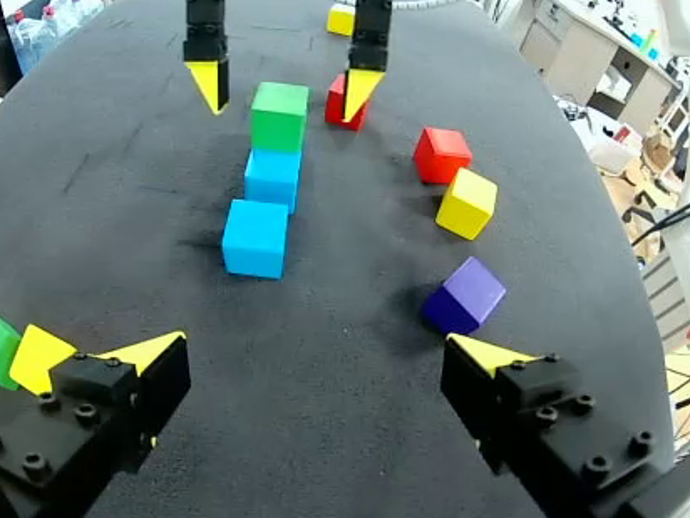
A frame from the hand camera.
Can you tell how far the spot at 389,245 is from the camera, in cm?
Approx. 22.0 centimeters
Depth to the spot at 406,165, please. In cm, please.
Approx. 26.0 centimeters
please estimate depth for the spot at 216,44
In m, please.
Approx. 0.163 meters
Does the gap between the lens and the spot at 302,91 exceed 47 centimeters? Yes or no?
No
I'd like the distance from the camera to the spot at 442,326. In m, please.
Approx. 0.192 meters
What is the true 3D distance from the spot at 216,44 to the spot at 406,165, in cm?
Approx. 16.2 centimeters
